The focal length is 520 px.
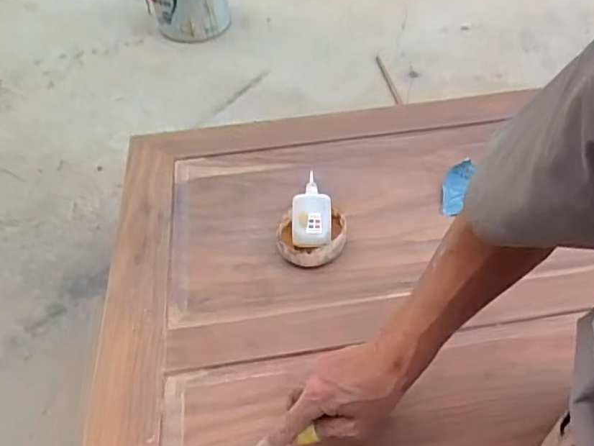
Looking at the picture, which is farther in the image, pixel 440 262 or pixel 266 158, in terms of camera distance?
pixel 266 158

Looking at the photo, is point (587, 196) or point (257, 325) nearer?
point (587, 196)

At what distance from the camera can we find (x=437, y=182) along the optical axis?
0.839 metres

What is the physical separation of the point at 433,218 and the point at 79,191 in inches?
50.63

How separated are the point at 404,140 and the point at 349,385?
1.880ft

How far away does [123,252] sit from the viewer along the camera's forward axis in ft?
2.577

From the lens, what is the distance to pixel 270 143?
960 millimetres

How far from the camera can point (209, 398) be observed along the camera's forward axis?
0.590 meters

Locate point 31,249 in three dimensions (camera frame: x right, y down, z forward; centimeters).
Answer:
(-75.4, 7.4, 150.8)

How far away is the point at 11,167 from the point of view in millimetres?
1846

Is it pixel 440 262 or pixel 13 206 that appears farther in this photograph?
pixel 13 206

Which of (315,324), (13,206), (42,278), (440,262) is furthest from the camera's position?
(13,206)

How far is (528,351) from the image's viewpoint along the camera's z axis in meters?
0.612

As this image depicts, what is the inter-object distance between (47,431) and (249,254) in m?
0.629

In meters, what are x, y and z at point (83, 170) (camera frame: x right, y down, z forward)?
(-0.728, -0.178, 1.797)

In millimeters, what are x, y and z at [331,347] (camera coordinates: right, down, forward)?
(42, 149, 628)

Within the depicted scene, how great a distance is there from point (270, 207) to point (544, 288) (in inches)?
16.12

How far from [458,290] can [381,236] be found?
1.009ft

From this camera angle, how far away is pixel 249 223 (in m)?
0.801

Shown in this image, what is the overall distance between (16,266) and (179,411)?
1077 millimetres

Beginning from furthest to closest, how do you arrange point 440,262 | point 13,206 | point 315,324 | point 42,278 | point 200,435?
point 13,206, point 42,278, point 315,324, point 200,435, point 440,262

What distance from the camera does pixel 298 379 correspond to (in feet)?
1.995

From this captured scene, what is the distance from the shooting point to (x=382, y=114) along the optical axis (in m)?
0.998
